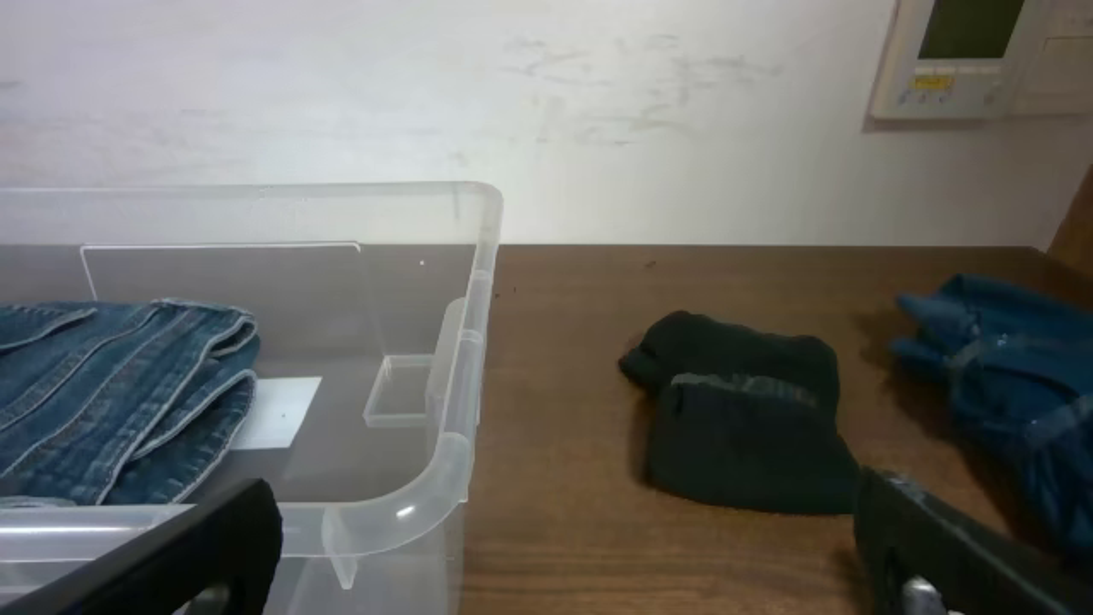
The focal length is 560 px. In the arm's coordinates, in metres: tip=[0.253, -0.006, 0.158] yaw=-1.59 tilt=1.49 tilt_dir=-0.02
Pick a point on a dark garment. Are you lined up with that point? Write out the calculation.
Dark garment: at (745, 451)
Spot straight below the gripper: below the picture
Gap right in the picture: about 0.112 m
Gap up in the picture: about 0.164 m
Picture right, in the arm's axes = (cos(yaw), sin(yaw)) = (cos(-1.59), sin(-1.59)) = (-0.019, -1.000)
Picture up, in the arm's axes = (-sin(yaw), cos(yaw)) = (1.000, -0.019)
Move = gap right * picture right + gap up * picture up = 0.112 * (-0.019, -1.000) + 0.164 * (1.000, -0.019) = (0.162, -0.115) m
Goal = tip + move = (0.253, -0.006) + (0.162, -0.115) = (0.415, -0.121) m
Distance to move = sqrt(0.162^2 + (-0.115)^2) = 0.199 m
Lined up (within 0.02 m)? 0.199 >= 0.02, so no
